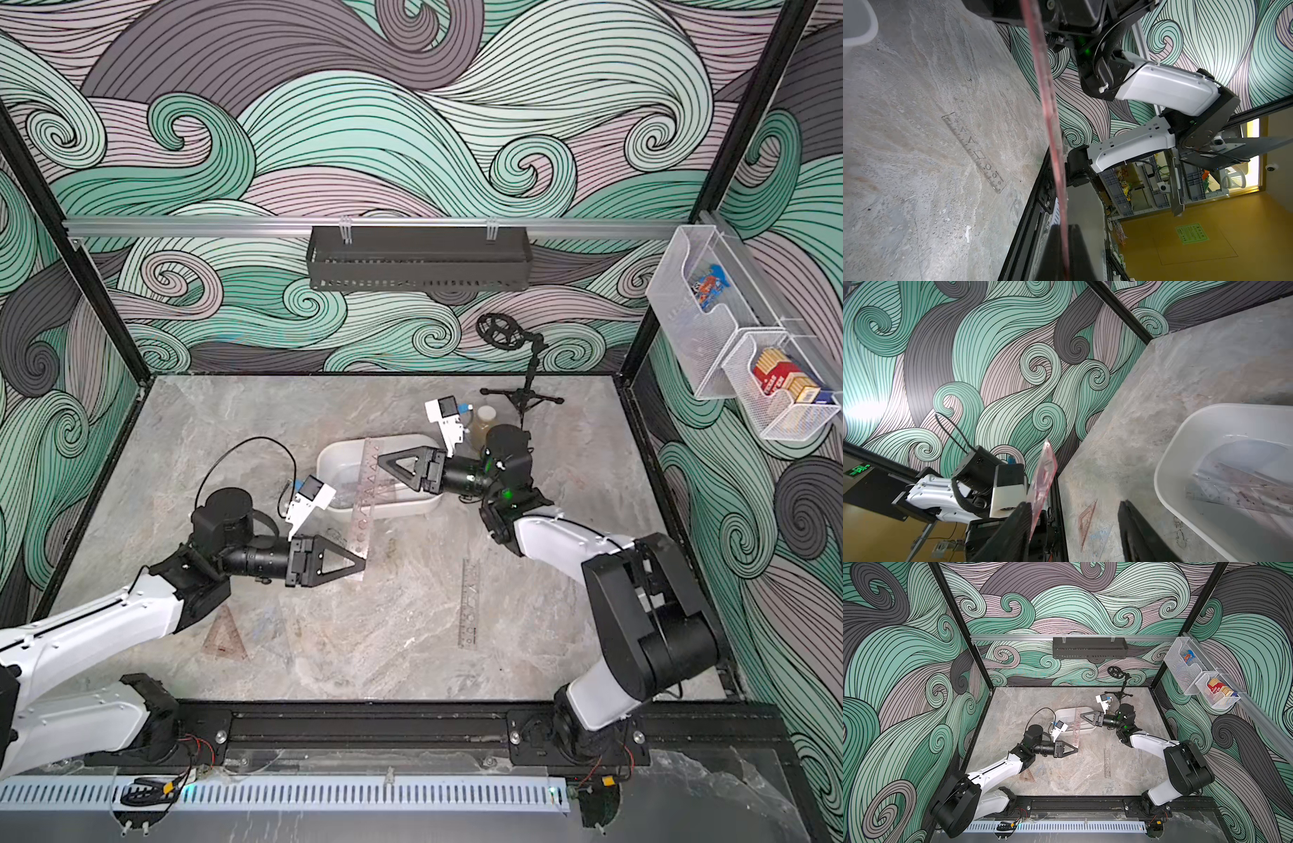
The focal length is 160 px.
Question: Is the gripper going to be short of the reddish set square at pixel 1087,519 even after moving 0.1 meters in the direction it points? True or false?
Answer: true

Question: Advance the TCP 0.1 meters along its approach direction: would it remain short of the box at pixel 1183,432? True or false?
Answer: true

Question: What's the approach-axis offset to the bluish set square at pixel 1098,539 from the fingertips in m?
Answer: Around 0.156 meters to go.

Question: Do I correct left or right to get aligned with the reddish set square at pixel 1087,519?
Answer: The answer is right.

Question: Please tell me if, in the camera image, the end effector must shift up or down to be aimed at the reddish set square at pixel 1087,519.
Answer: Down.

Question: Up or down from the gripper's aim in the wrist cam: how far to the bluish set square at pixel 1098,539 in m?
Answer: Offset is 0.317 meters down.

